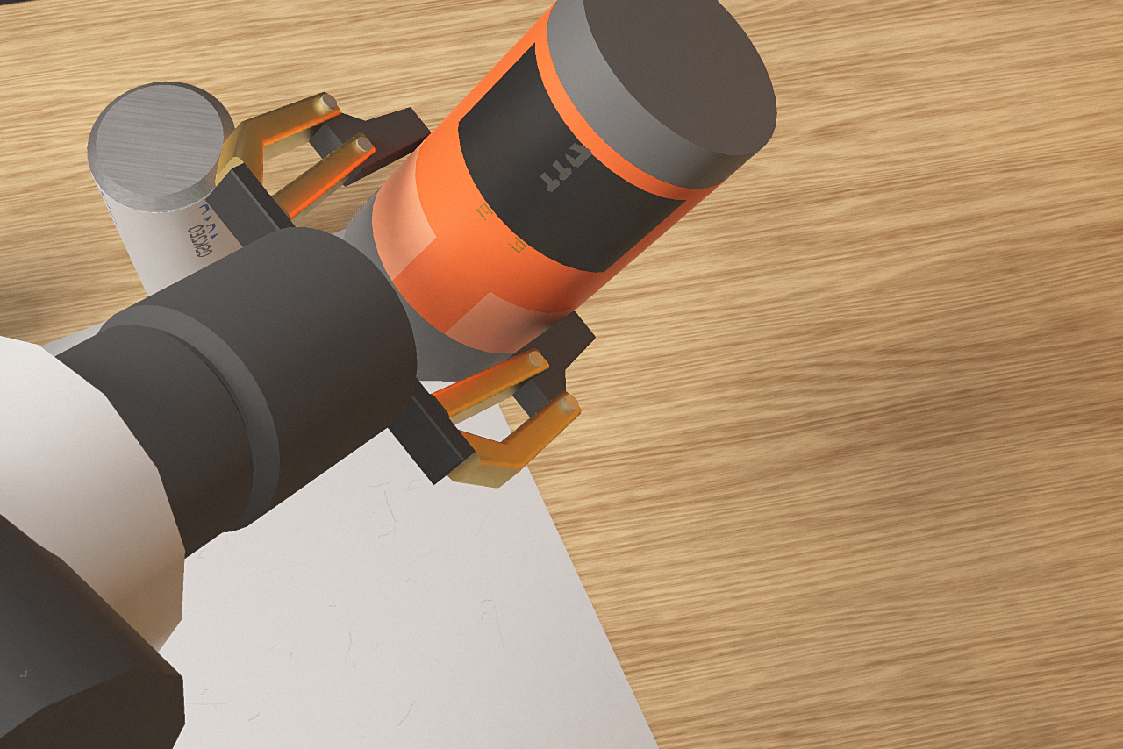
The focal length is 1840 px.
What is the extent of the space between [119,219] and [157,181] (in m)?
0.03

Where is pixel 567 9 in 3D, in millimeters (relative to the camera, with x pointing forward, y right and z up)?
(461, 1, 92)

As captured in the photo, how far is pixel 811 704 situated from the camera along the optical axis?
709 millimetres

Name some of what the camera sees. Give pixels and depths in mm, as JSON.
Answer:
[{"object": "bottle", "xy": [562, 171], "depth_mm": 466}]

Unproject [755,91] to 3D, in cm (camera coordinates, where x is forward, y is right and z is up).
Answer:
(48.3, 5.1, 7.4)

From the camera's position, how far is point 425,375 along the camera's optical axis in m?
0.53

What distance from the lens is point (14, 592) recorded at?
0.31 metres

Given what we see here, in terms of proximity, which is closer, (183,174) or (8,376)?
(8,376)

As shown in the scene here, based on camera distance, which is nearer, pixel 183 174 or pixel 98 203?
pixel 183 174

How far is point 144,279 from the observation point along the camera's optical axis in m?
0.71

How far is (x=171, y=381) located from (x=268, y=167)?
42.1 cm

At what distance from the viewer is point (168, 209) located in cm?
64.3

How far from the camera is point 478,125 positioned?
0.48 m

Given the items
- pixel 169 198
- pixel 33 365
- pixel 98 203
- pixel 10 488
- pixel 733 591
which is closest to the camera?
pixel 10 488

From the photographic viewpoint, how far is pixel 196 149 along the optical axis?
0.65 metres

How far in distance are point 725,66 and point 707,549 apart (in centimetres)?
29.5

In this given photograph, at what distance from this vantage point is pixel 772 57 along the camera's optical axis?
0.82m

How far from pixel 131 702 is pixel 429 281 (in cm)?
20.5
